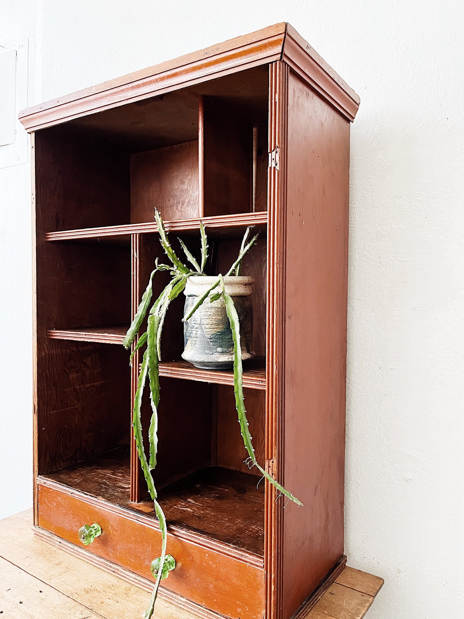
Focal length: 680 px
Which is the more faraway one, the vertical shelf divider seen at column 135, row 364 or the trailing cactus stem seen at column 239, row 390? The vertical shelf divider.
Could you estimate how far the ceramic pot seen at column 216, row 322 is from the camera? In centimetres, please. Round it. About 112 centimetres.
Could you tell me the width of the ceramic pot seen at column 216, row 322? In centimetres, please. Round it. About 12 centimetres.
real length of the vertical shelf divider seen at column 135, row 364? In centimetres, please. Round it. About 48 centimetres.
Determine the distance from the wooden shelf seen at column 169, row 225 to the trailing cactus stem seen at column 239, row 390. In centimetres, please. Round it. About 33 centimetres.
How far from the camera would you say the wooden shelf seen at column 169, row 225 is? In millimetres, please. About 1168 millimetres.
